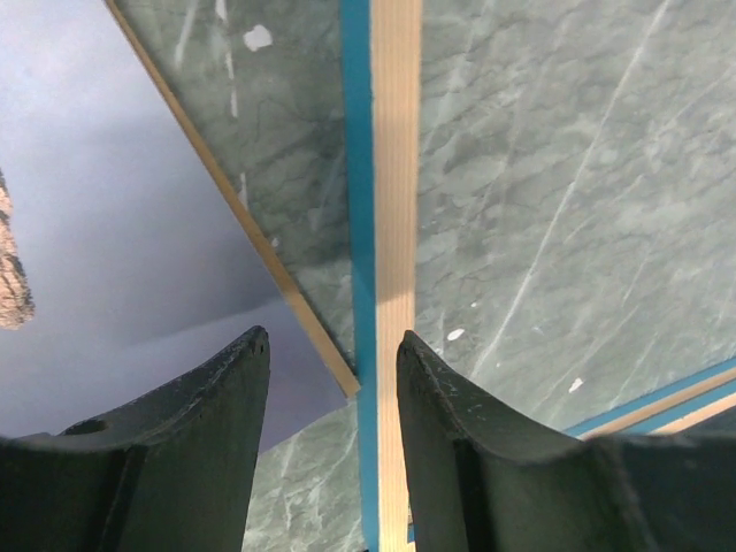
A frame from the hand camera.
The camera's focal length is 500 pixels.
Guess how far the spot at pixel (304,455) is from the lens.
~215 millimeters
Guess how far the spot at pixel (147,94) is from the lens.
~122 millimeters
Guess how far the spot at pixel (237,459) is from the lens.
~111 millimeters
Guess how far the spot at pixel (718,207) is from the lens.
~261 millimeters
